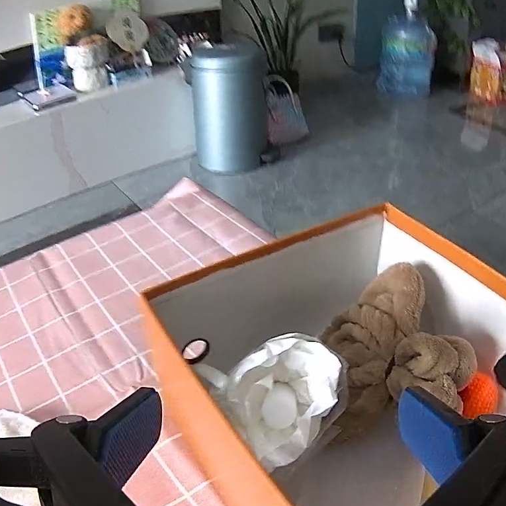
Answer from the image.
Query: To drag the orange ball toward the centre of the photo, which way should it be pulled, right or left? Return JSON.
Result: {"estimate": "left"}
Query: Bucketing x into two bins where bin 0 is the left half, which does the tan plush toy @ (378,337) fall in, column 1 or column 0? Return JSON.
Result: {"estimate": "column 1"}
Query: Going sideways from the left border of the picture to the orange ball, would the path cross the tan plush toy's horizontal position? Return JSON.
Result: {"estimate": "yes"}
